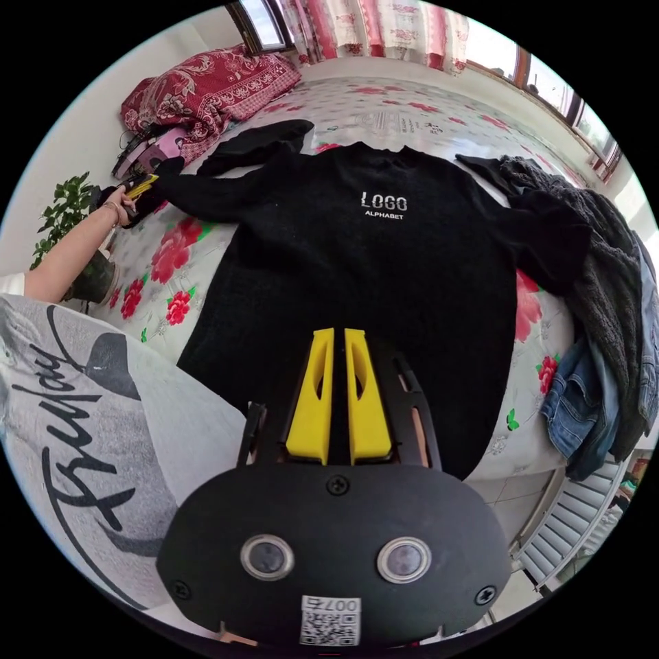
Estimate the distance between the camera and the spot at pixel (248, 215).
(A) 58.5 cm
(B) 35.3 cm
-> (B) 35.3 cm
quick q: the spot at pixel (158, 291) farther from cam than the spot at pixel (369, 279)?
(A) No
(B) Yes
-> (B) Yes
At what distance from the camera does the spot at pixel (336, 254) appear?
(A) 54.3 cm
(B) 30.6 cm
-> (B) 30.6 cm
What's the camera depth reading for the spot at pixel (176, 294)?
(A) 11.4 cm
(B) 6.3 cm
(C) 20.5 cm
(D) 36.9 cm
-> (D) 36.9 cm
